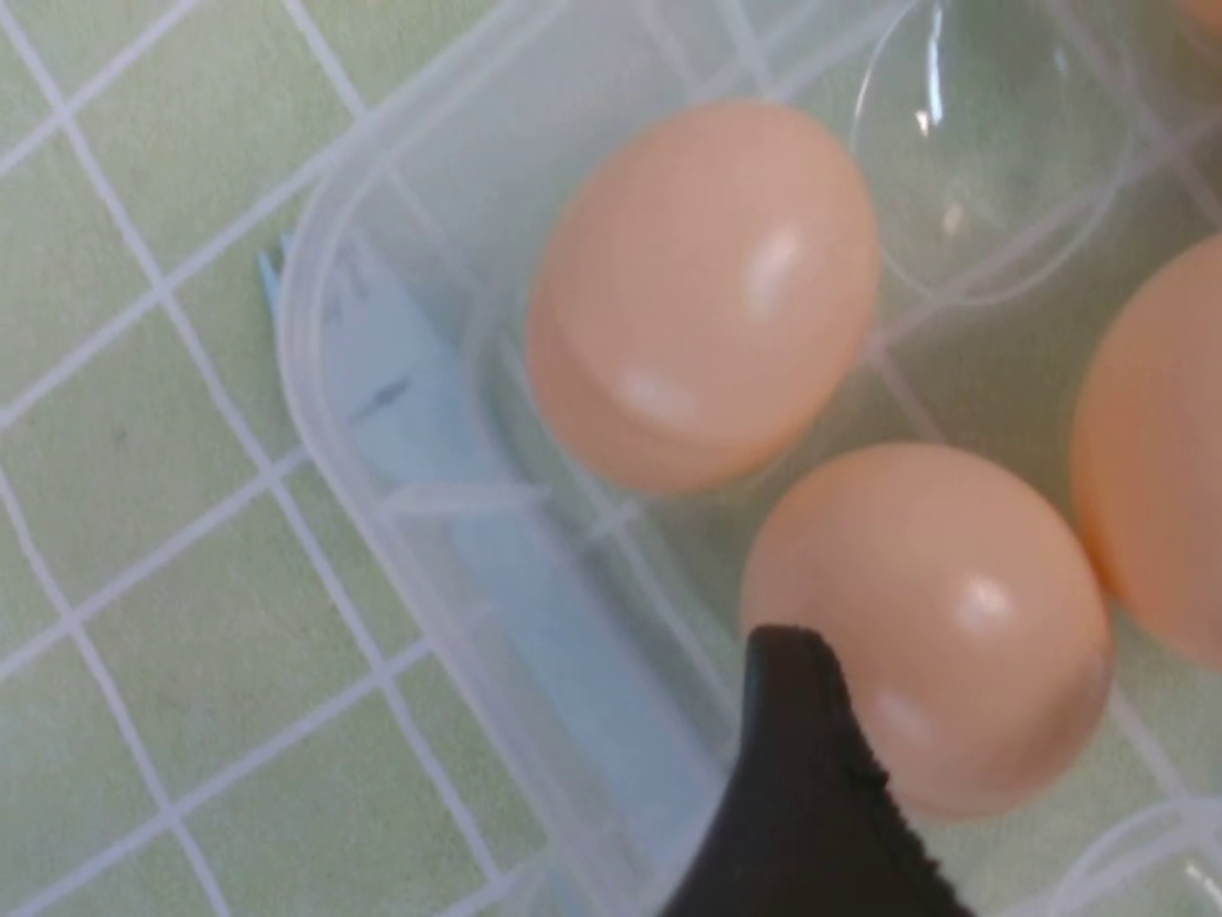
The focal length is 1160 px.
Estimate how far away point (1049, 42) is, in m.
0.17
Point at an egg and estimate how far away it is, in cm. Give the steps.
Position in the image: (701, 304)
Edge pixels: (577, 457), (829, 133)
Size in pixels = sqrt((829 - 577)^2 + (457 - 133)^2) = 410 px
Actual size ≈ 5.5 cm
Distance from the camera = focal length * actual size / size in pixels = 1160 * 5.5 / 410 = 15.6 cm
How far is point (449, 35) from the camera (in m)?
0.21
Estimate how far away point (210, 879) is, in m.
0.21
